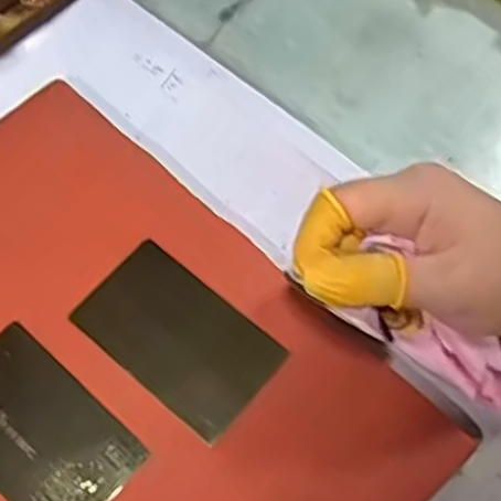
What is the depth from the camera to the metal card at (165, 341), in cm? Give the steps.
Edge pixels: (107, 276), (251, 400)
True size parallel to the image plane ≈ 8.3 cm
Size in the image = √((251 − 107)² + (400 − 276)²) = 190 px
Focal length ≈ 770 px
Depth = focal length × true size / size in the image = 770 × 8.3 / 190 = 33.6 cm
